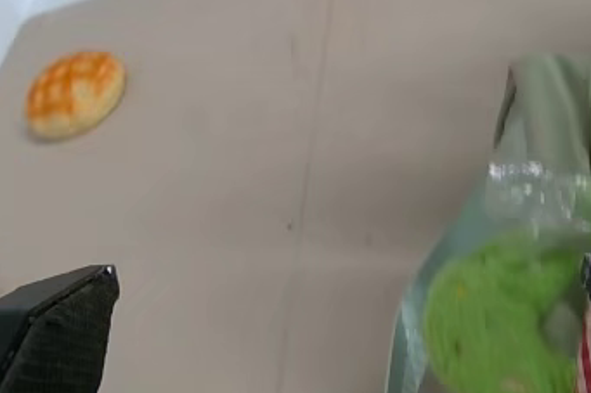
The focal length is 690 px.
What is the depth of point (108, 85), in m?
0.585
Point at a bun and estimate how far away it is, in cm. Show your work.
Pixel: (77, 90)
Edge pixels: (26, 109), (125, 79)
Size in the image = sqrt((125 - 26)^2 + (109 - 79)^2) = 103 px
Physical size ≈ 9.0 cm
Distance = focal length * physical size / size in the image = 690 * 9.0 / 103 = 60.3 cm
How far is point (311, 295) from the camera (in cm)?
39.9
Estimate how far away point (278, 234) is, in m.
0.434
